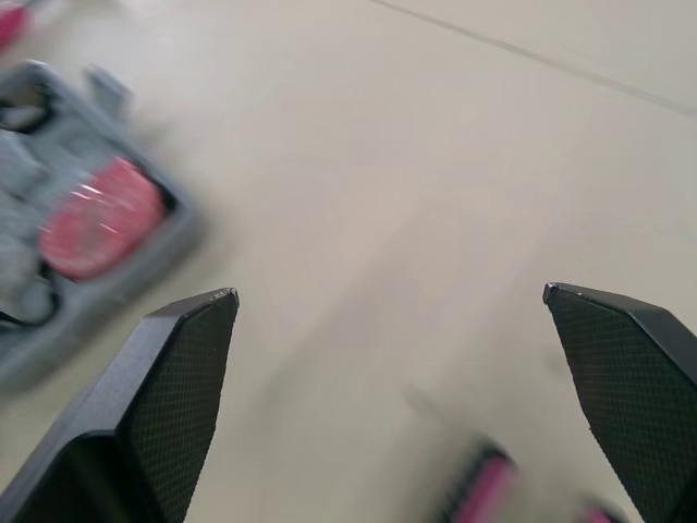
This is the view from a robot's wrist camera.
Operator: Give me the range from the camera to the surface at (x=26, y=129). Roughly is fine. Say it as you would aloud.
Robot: twenty-seven centimetres
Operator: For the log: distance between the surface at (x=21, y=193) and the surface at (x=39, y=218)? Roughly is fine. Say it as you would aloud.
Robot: three centimetres
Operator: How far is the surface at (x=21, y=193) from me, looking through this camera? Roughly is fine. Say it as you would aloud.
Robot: twenty-five centimetres
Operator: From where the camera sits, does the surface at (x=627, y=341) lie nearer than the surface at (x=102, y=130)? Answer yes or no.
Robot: yes
